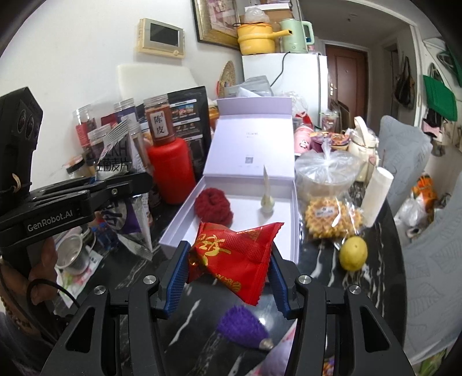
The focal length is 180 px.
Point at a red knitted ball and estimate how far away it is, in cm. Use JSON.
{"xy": [214, 205], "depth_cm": 35.2}
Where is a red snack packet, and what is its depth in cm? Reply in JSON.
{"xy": [231, 254], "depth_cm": 9.5}
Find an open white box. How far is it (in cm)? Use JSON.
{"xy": [294, 208], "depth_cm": 32.8}
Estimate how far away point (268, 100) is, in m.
0.449
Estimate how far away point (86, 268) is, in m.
0.286
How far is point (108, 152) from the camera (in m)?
0.118
